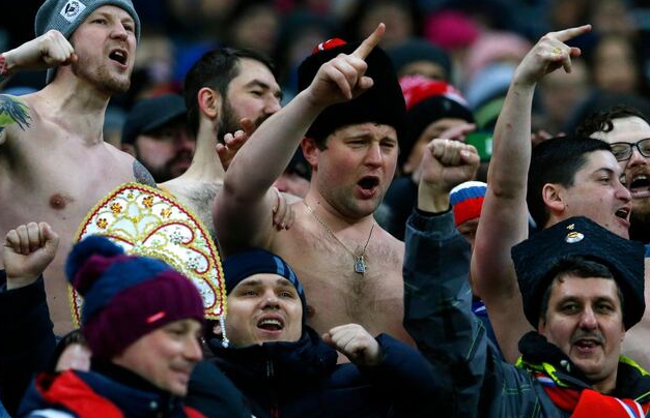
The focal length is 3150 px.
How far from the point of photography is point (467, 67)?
27.7 meters

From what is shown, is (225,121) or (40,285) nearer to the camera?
(40,285)

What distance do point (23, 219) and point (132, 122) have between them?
4.95 meters

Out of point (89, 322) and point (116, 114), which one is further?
point (116, 114)

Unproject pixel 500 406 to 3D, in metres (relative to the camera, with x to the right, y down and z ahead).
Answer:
(0.63, 0.71, 11.37)

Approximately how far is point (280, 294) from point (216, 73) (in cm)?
356

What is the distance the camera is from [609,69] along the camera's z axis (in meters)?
25.0

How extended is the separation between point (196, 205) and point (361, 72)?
2.93 meters

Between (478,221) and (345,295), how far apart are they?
1.01 meters

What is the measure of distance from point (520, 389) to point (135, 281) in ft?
8.43

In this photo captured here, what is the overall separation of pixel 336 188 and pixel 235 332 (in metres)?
1.34

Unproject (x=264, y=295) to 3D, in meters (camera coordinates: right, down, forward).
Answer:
(-0.24, 0.35, 12.60)

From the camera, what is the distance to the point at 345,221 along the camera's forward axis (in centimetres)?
1386

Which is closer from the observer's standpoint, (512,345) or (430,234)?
(430,234)

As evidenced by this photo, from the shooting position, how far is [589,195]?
45.4 ft

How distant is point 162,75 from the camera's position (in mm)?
24872

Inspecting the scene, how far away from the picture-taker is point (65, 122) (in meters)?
14.0

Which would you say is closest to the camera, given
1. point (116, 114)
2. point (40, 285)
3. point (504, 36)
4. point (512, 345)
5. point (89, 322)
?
point (89, 322)

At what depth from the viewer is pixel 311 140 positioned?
13.9 m

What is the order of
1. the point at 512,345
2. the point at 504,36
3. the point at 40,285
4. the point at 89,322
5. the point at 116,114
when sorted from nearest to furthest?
the point at 89,322, the point at 40,285, the point at 512,345, the point at 116,114, the point at 504,36

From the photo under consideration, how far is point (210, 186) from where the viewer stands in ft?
48.8

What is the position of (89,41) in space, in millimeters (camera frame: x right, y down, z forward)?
(-1061, -755, 14192)

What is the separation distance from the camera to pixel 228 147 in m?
13.8
